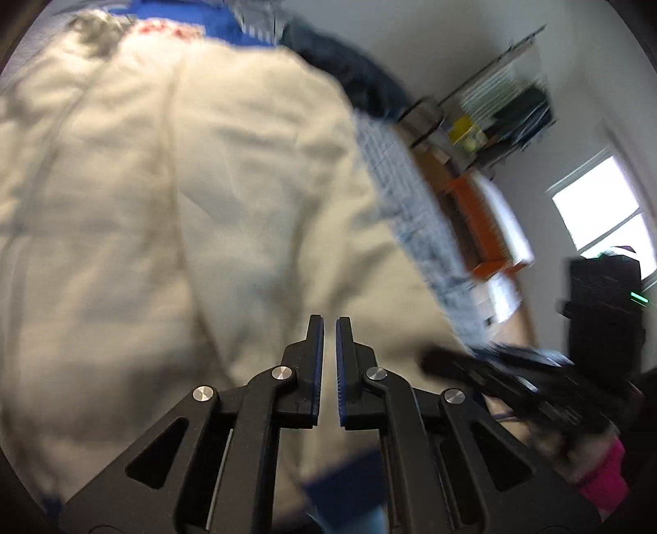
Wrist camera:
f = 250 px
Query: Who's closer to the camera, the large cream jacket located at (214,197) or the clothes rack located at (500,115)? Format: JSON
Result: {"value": "large cream jacket"}
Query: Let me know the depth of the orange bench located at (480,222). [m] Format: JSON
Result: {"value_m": 1.48}
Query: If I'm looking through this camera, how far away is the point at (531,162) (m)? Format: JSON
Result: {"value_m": 2.35}
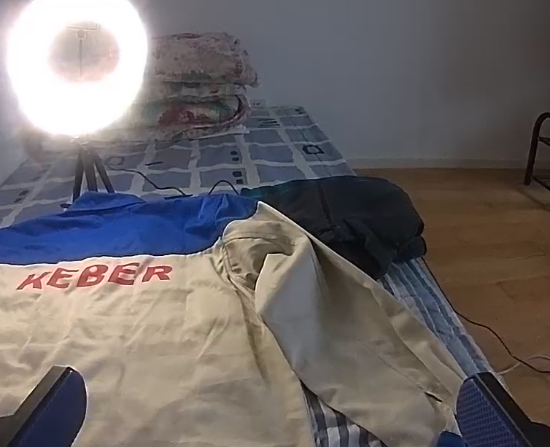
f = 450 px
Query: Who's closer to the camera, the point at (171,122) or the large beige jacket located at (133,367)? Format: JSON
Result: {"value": "large beige jacket located at (133,367)"}
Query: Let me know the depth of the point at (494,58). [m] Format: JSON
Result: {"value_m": 1.99}
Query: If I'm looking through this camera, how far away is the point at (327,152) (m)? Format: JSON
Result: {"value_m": 1.42}
